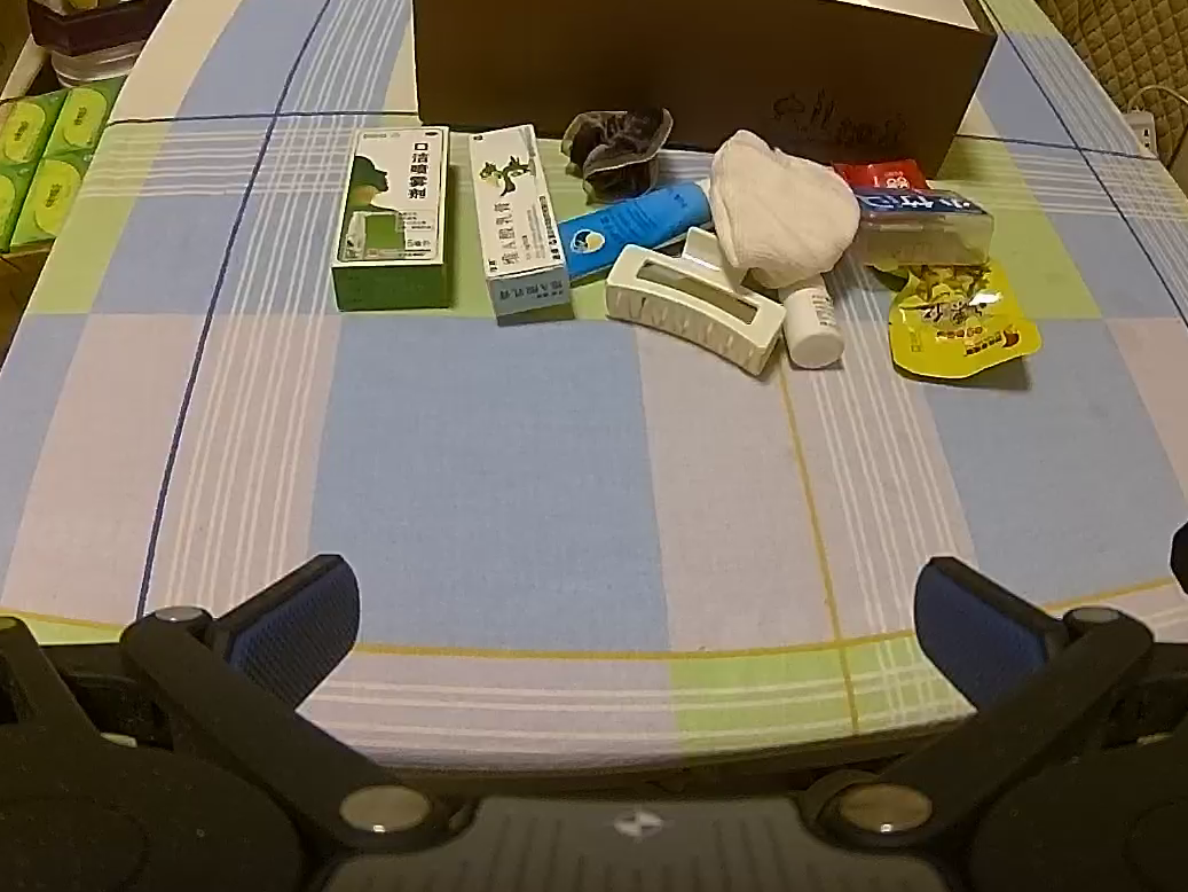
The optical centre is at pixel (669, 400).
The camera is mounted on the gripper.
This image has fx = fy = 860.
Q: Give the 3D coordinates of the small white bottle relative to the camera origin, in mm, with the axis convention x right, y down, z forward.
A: (84, -16, 410)
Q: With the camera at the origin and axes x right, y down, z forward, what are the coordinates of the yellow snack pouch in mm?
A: (174, -18, 440)
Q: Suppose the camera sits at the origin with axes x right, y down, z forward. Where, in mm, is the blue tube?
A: (-2, -70, 459)
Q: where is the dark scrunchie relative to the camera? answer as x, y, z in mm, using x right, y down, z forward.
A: (-11, -115, 462)
